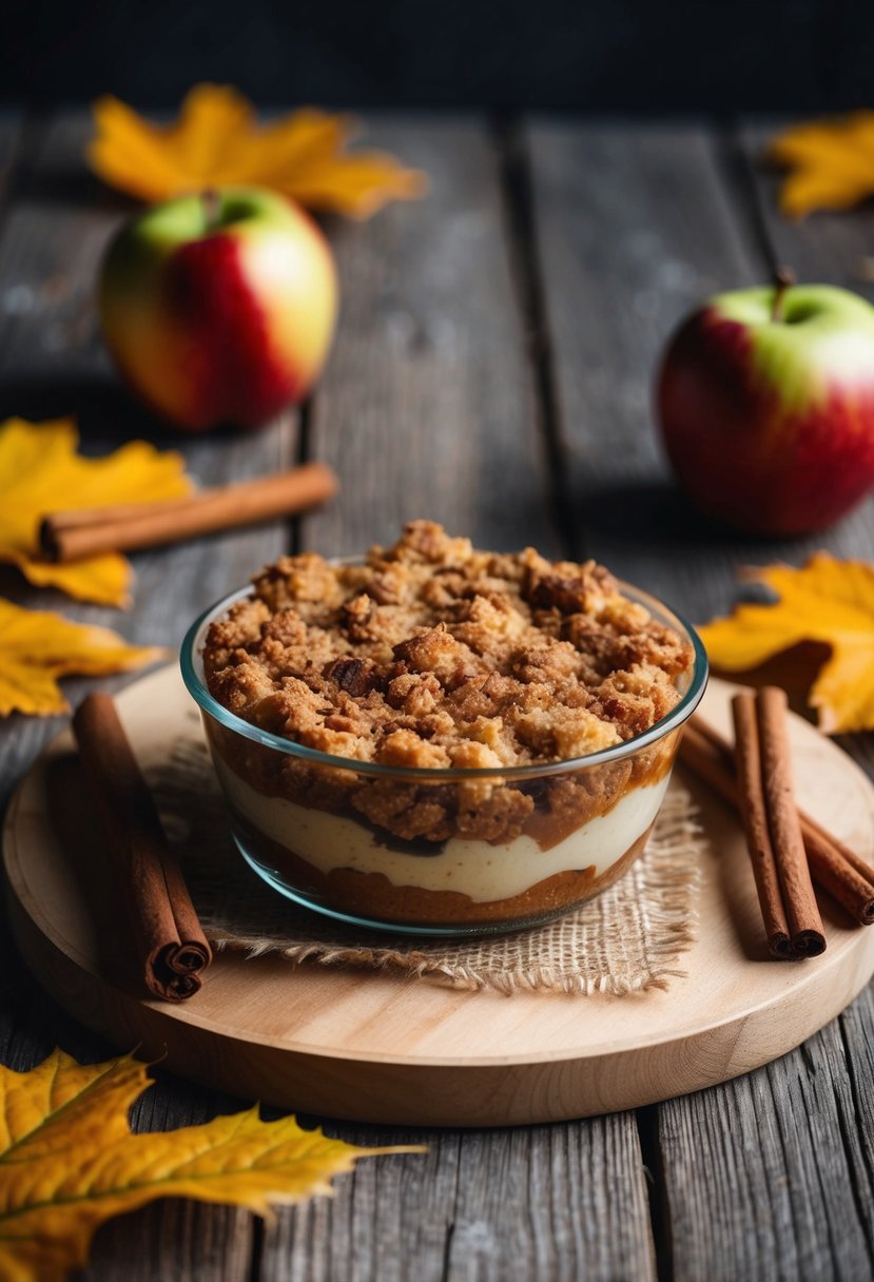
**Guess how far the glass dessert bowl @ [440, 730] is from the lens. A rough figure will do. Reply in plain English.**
25 inches, roughly.

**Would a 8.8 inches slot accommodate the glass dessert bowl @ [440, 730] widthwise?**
yep

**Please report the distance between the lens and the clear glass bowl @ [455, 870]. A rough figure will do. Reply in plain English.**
I'd estimate 25 inches.

